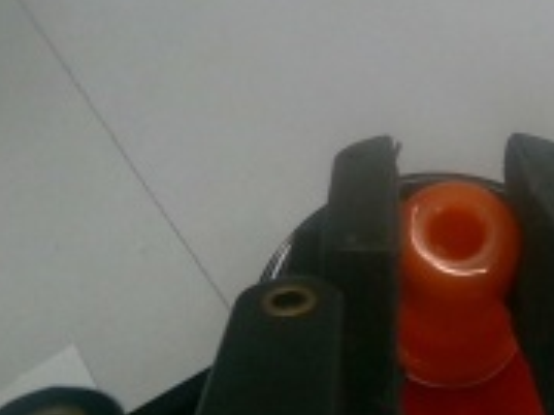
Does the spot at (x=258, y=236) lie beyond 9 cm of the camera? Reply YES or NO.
YES.
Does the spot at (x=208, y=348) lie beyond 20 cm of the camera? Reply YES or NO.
NO.
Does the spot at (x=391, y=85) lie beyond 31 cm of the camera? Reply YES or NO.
NO.
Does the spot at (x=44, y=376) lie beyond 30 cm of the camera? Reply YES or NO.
NO.
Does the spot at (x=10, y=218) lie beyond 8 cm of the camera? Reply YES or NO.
YES.
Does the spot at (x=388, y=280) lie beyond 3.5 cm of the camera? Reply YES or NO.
YES.
